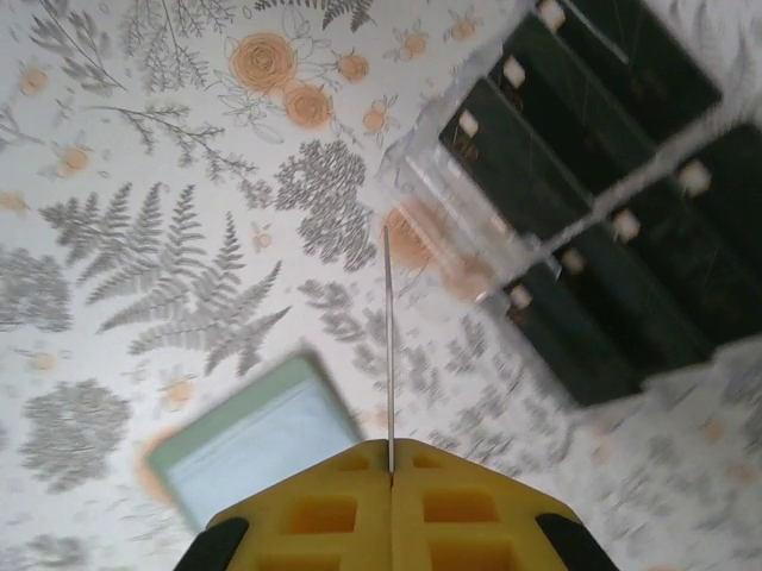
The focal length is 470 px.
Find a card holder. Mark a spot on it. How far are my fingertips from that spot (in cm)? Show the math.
Where the fingertips would meet: pixel (390, 462), depth ≈ 9.3 cm
Card holder: pixel (543, 80), depth ≈ 21.9 cm
Ahead = object depth - fingertip depth = 21.9 - 9.3 = 12.6 cm
Right of the fingertips ≈ 7.4 cm
Down from the fingertips ≈ -13.3 cm
Total distance = √(ahead² + right² + down²) = √(12.6² + 7.4² + (-13.3)²) = 19.8 cm
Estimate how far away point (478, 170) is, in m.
0.256
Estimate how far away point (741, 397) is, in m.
0.286
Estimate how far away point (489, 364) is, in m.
0.280
